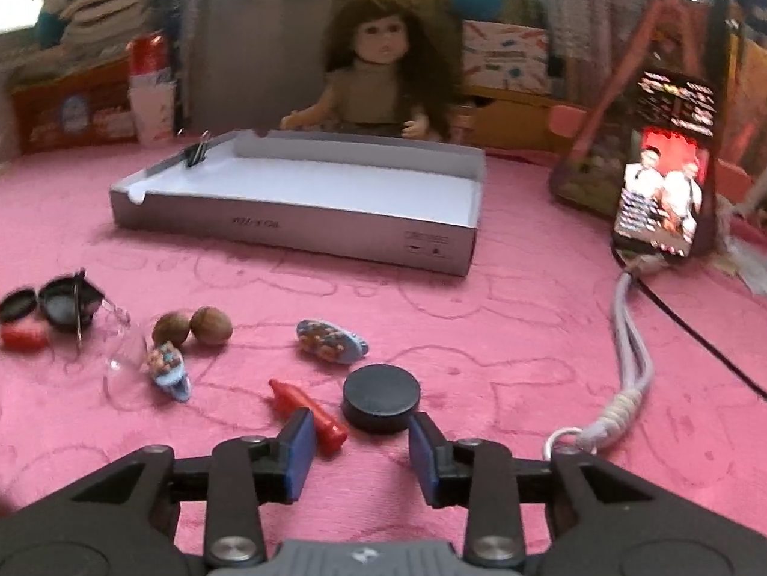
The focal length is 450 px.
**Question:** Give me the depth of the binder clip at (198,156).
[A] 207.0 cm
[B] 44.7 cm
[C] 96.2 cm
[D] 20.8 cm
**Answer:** B

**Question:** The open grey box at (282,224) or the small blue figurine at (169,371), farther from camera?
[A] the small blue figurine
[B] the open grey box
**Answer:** B

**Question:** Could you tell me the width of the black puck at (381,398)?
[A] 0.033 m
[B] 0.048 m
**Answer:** A

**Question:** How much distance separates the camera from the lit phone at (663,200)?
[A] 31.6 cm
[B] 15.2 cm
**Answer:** A

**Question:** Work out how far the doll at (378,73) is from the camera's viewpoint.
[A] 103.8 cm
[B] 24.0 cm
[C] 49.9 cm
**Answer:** C

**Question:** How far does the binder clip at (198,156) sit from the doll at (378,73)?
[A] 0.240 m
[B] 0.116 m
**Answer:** A

